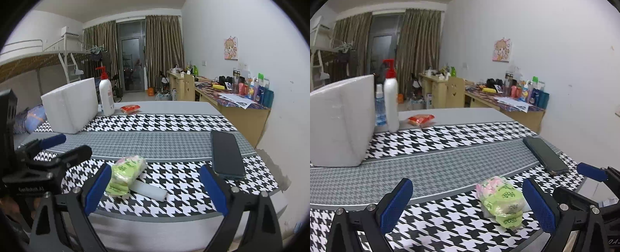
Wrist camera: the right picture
the small blue bottle at <380, 107> or the houndstooth cloth at <444, 227> farther away = small blue bottle
the houndstooth cloth at <444, 227> distance from the small blue bottle at <380, 107> (meters) = 0.369
distance camera to the red packet at <421, 120> (meters) = 0.369
